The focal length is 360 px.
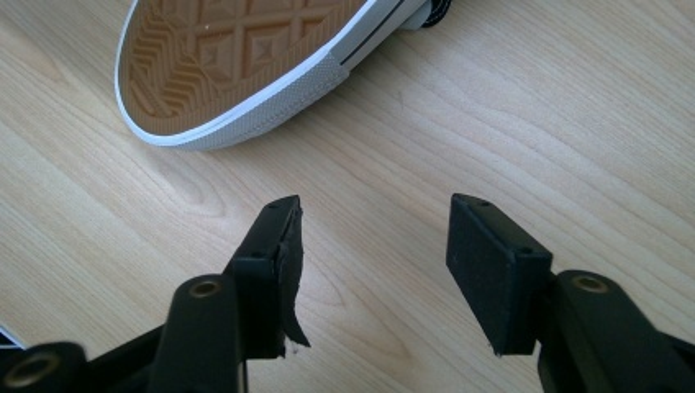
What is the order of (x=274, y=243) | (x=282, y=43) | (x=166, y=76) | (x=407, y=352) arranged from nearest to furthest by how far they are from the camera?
(x=274, y=243) < (x=282, y=43) < (x=166, y=76) < (x=407, y=352)

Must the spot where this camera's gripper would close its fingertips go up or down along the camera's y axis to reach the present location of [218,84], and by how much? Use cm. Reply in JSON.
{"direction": "up", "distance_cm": 5.0}

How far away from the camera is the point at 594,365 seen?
5.1 centimetres

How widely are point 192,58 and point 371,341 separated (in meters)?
0.15

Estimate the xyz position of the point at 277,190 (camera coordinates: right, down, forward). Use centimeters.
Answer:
(-3.5, -0.3, 18.3)

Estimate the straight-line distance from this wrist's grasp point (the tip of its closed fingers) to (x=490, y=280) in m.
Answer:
0.04

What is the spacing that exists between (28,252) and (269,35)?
0.580ft

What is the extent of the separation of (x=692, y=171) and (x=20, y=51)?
35.7cm

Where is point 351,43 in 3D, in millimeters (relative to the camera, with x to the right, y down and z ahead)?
(2, -55, 128)

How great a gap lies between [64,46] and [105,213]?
9.8 cm

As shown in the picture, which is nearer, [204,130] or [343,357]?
[204,130]

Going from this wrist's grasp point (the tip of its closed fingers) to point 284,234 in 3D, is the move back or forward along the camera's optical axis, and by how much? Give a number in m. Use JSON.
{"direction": "back", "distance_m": 0.028}

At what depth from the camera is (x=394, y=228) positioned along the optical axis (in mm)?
178

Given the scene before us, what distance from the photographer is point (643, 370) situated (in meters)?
0.05

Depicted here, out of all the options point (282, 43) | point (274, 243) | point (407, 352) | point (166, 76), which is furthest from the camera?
point (407, 352)

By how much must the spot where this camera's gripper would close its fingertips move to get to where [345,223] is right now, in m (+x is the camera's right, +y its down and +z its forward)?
(-0.010, 0.007, 0.067)

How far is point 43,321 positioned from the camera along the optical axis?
7.27 inches

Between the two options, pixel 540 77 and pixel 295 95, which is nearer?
pixel 295 95

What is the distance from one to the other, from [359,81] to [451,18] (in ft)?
0.19

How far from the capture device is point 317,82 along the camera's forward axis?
0.435ft

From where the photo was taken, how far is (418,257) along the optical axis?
0.577 feet

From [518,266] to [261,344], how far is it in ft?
0.18

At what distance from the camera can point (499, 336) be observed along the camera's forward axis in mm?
77

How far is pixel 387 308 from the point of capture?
0.17m

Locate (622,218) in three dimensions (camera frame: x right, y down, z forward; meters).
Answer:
(0.133, 0.011, 0.171)

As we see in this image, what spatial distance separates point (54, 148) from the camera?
193mm
